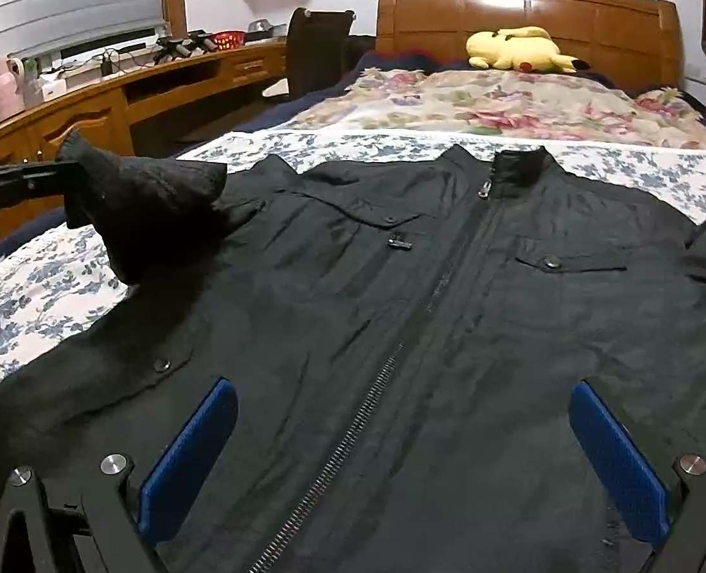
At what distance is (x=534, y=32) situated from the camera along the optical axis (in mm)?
1439

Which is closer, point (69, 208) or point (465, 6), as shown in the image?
point (69, 208)

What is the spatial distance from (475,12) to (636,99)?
86.0cm

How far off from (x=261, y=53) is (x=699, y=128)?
188.5cm

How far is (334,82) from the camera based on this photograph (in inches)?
62.33

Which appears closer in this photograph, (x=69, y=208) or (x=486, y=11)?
(x=69, y=208)

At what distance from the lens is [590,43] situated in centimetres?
138.2

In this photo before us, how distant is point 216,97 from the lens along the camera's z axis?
158.4 centimetres

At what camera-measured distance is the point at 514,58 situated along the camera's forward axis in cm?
146.1

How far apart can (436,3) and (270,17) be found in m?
1.054

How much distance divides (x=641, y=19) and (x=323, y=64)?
1.458m

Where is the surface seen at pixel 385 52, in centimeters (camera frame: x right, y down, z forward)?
(13.1, -119.4, 186.8)

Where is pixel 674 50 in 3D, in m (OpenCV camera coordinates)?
(1.403, -1.082, 1.192)

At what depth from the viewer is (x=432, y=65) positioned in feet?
5.509

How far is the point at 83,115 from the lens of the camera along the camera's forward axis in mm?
1022

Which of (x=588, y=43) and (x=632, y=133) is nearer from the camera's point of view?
(x=632, y=133)

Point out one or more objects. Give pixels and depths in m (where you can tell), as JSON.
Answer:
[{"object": "wooden headboard", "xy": [528, 9], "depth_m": 1.456}, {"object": "large black zip-front jacket", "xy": [470, 318]}]

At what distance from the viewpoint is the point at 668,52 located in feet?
3.980
